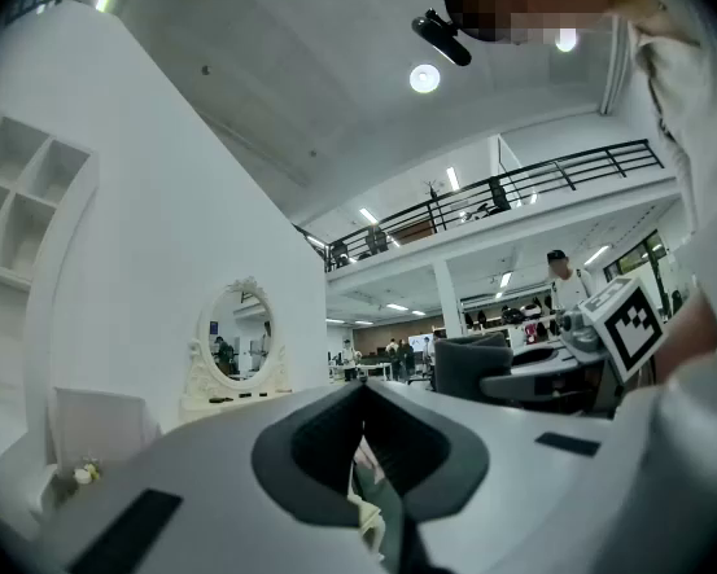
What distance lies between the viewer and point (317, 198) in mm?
4883

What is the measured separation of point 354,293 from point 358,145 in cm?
333.4

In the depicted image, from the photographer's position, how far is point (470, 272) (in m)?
4.029

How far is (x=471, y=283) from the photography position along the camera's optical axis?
4471 millimetres

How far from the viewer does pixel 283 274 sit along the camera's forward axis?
144.0 cm

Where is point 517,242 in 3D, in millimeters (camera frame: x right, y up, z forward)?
(2541, 691, 2583)

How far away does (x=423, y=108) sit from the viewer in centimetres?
290.1

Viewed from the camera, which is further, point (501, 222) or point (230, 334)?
point (501, 222)

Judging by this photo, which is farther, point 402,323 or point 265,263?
point 402,323

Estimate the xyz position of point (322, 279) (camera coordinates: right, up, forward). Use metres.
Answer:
(-0.346, 0.074, 1.842)

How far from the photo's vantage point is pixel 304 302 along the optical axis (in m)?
1.558

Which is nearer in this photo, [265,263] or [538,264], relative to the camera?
[265,263]

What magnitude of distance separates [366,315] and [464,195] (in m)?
4.180

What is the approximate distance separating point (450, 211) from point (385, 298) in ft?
9.131

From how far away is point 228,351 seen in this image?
3.247 ft

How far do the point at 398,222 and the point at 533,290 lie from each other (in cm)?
447.5

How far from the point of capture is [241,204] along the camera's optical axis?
1225 mm

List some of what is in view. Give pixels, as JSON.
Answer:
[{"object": "oval mirror", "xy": [245, 334]}]
